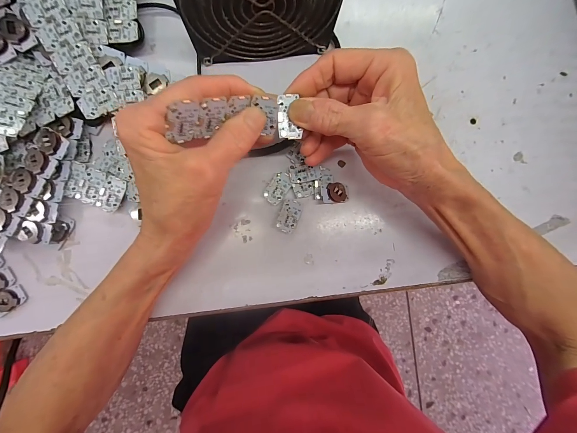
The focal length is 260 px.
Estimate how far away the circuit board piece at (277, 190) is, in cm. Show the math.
Opposite edges: (287, 174), (268, 202)
Real size: about 3.0 cm
Size in pixels = sqrt((287 - 268)^2 + (202 - 174)^2) = 34 px
Depth = focal length * real size / size in pixels = 260 * 3.0 / 34 = 22.9 cm
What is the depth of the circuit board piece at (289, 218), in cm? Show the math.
Opposite edges: (295, 199), (282, 232)
Real size: about 3.1 cm
Size in pixels = sqrt((295 - 282)^2 + (232 - 199)^2) = 35 px
Depth = focal length * real size / size in pixels = 260 * 3.1 / 35 = 23.0 cm
